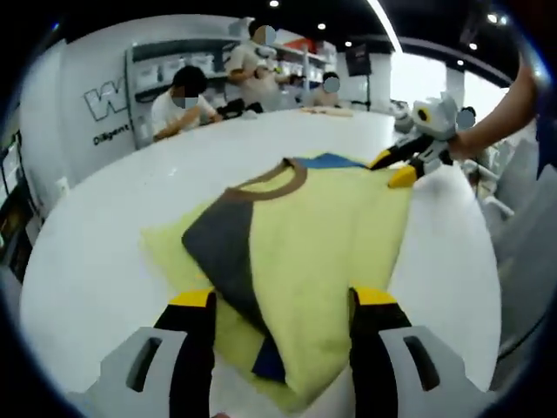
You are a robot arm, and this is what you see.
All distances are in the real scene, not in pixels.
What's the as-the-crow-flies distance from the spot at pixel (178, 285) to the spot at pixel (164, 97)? roughly 117.2cm
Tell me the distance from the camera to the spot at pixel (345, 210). roughly 20.1cm
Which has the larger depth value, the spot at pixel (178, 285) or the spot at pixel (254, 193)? the spot at pixel (254, 193)
